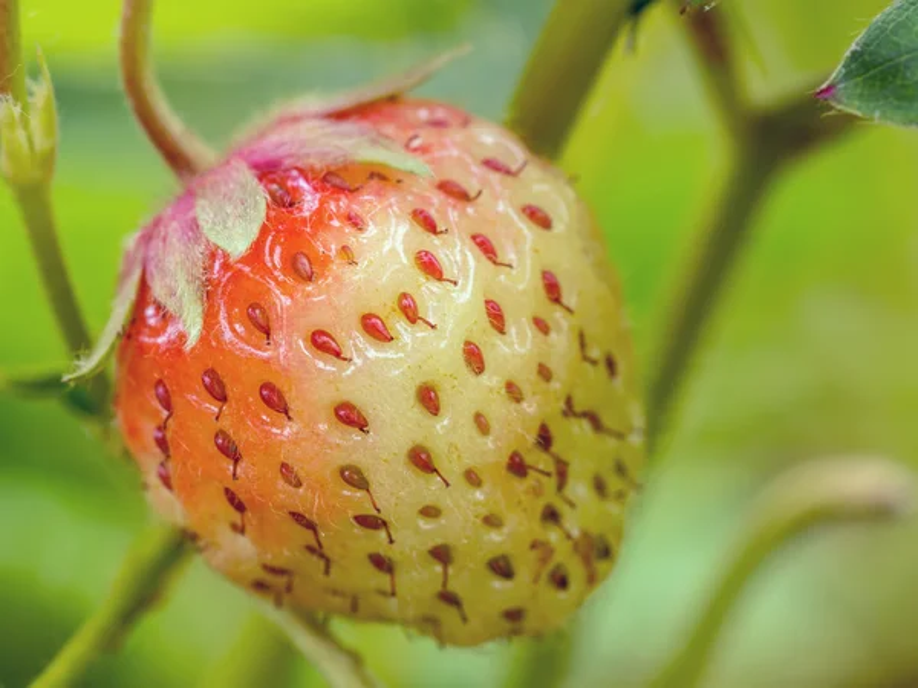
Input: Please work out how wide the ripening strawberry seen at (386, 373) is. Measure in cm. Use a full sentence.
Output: From the image, the width of the ripening strawberry seen at (386, 373) is estimated at 2.1 centimeters.
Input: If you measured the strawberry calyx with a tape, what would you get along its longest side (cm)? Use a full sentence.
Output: The object referred to as the strawberry calyx is roughly 2.1 centimeters long.
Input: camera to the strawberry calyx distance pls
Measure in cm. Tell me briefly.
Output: The strawberry calyx is at a depth of 7.6 centimeters.
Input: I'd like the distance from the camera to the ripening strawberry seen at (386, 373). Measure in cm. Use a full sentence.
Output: The ripening strawberry seen at (386, 373) lies at roughly 7.5 centimeters from the camera.
